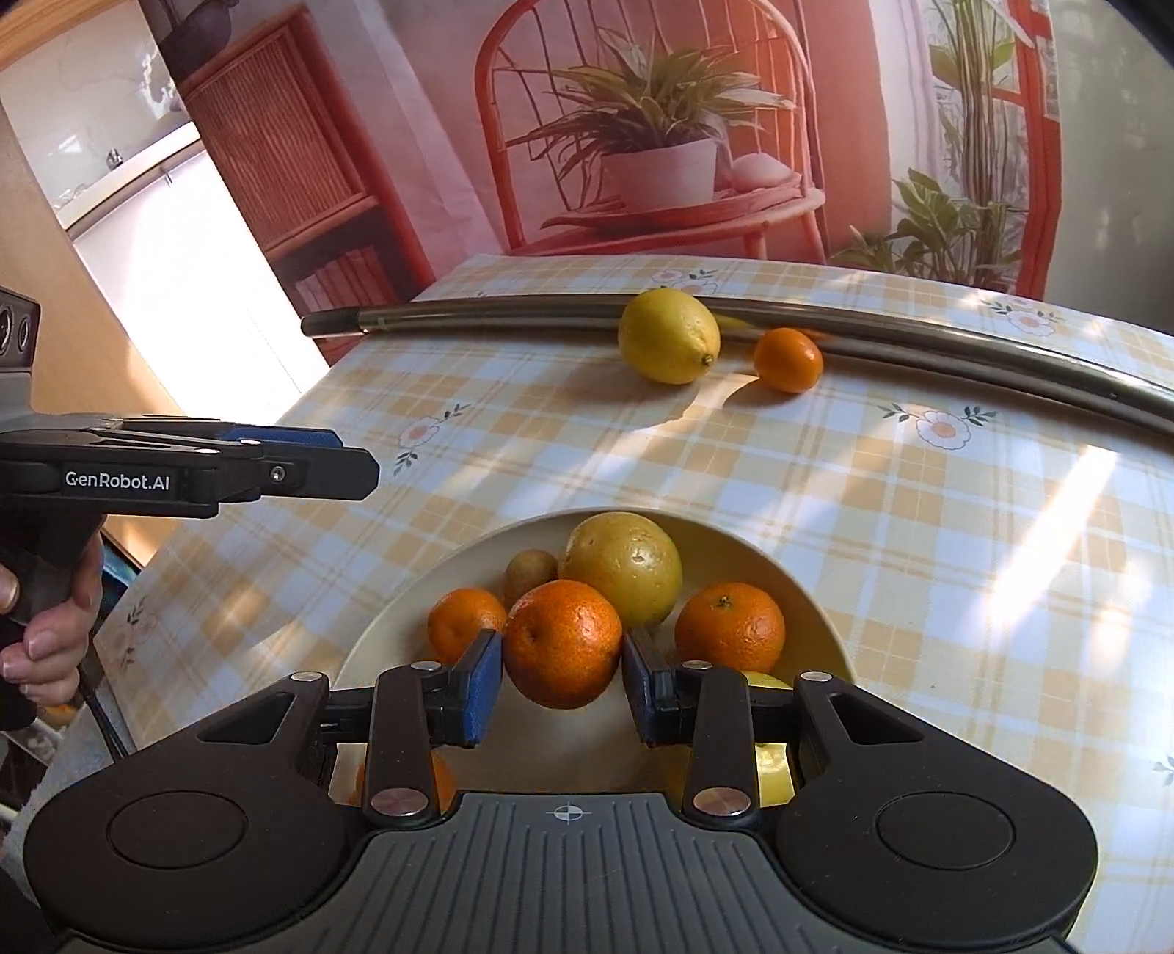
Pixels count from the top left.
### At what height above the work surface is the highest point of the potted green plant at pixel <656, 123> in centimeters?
17.6cm.

